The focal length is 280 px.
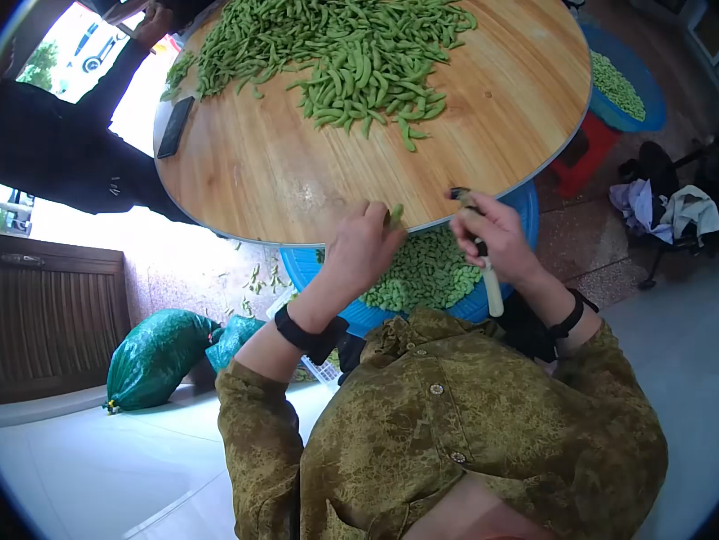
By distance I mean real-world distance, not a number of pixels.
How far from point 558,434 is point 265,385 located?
0.314 m

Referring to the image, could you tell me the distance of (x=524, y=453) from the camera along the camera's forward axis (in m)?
0.148

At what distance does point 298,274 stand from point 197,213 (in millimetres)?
247

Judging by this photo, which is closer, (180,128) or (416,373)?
(416,373)

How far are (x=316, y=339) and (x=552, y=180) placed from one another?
4.070 ft

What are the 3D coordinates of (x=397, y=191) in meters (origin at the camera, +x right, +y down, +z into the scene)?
(0.053, -0.109, 0.373)

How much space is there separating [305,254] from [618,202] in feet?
4.224

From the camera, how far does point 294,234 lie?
410mm

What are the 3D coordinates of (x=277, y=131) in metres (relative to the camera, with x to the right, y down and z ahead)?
(-0.146, -0.239, 0.424)

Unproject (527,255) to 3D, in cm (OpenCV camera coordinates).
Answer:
(18.3, -1.4, 26.2)

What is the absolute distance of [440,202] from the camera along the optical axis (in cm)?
35.6

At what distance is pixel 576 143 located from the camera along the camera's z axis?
0.641 metres

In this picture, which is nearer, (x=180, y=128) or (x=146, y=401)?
(x=180, y=128)

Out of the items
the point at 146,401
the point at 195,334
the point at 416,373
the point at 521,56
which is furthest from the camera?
the point at 195,334

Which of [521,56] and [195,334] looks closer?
[521,56]

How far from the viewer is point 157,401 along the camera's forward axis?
0.878 m

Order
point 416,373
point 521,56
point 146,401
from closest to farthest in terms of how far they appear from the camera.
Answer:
1. point 416,373
2. point 521,56
3. point 146,401

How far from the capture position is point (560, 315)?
0.902 ft

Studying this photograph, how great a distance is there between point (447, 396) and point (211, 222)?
0.466 meters

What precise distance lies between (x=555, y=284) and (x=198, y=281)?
1648 mm

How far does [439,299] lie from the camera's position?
457 mm

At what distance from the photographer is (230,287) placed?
1.349m

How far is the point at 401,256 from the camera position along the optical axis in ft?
1.677
